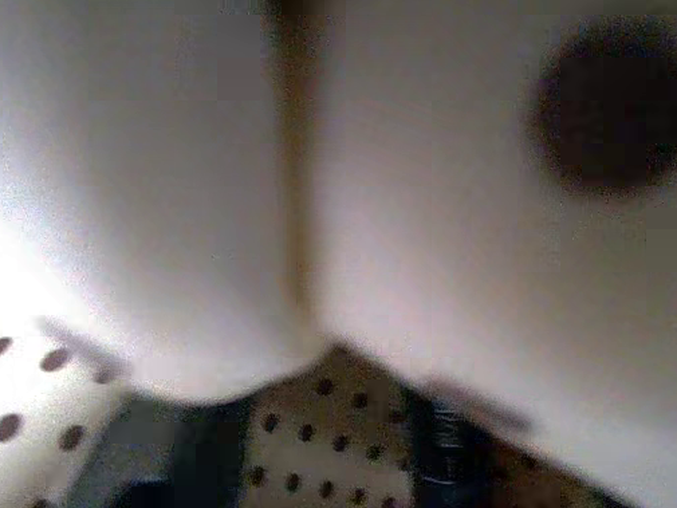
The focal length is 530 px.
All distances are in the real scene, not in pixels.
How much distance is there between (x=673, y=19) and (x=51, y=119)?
0.196 feet

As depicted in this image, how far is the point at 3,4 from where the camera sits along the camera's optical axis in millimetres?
50

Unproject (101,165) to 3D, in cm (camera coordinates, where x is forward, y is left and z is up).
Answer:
(5.8, 2.6, 1.0)

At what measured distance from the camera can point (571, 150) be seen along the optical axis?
0.050m

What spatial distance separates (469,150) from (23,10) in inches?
1.80

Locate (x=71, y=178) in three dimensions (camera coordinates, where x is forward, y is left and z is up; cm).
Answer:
(5.9, 3.0, 0.8)

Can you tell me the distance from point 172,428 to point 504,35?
0.193ft

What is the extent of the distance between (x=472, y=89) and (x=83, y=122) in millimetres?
41

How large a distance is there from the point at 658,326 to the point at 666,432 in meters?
0.013

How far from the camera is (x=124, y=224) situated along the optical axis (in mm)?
62

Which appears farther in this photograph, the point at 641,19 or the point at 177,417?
the point at 177,417

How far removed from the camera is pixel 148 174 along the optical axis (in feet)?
0.194

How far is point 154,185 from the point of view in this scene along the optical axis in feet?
0.197

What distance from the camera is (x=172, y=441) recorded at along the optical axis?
0.209 feet

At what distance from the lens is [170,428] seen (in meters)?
0.068

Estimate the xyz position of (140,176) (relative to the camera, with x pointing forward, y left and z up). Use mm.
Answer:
(59, 22, 9)

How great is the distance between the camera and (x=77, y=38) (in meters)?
0.052

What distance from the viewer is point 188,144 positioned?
2.32 inches
